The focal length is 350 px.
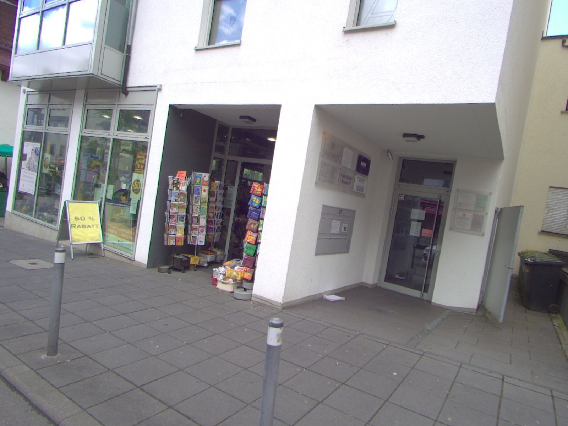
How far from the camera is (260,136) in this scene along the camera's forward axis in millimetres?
8889

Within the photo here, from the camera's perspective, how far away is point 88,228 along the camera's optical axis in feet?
25.3

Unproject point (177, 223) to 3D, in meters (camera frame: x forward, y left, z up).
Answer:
(6.83, 2.02, -0.19)

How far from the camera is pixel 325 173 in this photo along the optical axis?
18.4 feet

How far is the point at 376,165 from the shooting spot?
7.29 meters

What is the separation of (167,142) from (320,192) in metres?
3.30

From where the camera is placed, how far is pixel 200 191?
23.6ft

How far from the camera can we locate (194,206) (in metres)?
7.19

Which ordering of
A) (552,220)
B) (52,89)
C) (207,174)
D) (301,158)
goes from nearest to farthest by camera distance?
(301,158) → (207,174) → (52,89) → (552,220)

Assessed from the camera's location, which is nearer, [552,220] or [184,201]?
[184,201]

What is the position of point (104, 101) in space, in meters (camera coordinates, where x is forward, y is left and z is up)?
(8.26, 4.01, 2.41)

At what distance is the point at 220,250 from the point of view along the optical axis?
26.5 ft

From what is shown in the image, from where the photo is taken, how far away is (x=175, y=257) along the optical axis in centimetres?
702

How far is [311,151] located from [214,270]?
11.7 feet

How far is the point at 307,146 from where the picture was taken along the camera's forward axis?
5.07 metres

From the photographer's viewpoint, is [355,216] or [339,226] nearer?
[339,226]

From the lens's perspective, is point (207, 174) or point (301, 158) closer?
point (301, 158)

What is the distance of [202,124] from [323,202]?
11.2 ft

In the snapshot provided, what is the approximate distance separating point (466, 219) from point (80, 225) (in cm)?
781

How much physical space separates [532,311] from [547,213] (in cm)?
647

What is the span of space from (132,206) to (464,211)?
6648 mm

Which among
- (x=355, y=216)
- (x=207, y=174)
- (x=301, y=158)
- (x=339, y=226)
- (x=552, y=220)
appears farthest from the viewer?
(x=552, y=220)

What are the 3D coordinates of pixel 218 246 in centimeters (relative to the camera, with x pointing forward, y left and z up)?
(841, 153, -76)
